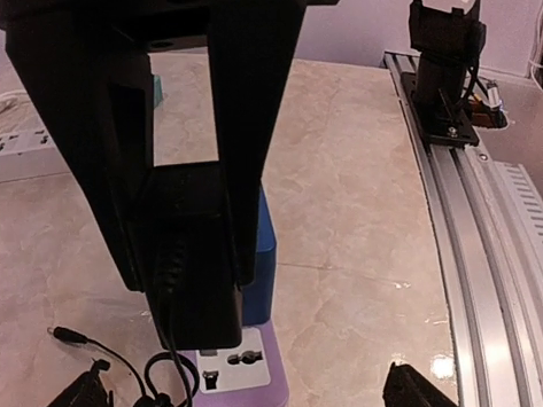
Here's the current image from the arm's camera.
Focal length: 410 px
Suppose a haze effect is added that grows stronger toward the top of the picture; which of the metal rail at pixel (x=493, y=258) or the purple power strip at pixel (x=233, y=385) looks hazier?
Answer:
the metal rail
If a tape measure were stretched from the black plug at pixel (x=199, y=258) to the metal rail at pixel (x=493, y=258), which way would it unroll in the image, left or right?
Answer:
right
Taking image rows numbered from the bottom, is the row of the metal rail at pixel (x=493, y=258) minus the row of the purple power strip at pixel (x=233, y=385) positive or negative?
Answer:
positive
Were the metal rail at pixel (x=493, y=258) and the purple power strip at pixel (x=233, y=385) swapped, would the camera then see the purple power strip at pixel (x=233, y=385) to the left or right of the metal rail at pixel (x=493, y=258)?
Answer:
right
